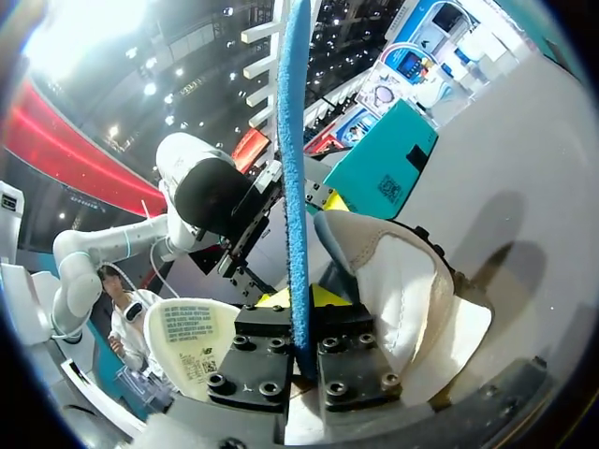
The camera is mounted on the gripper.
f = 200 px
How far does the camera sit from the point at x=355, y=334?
about 6.7 centimetres
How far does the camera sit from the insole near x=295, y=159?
about 7.0 centimetres
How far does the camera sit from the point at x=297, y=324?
about 6.6 centimetres
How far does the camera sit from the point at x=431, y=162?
about 33.9 centimetres
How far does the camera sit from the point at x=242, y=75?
about 474.0 centimetres
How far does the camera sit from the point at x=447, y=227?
about 17.5 centimetres
